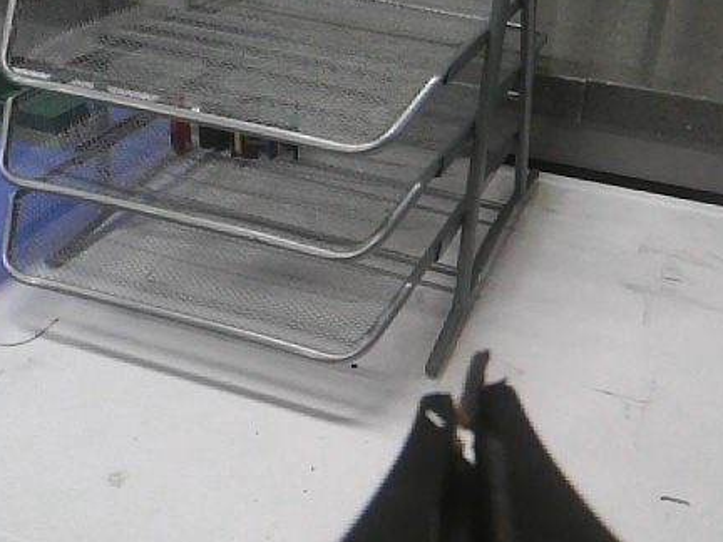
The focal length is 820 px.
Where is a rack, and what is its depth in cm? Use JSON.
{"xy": [307, 84], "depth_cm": 48.9}
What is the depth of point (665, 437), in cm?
47.9
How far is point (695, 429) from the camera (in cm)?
48.7
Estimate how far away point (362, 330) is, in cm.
52.9
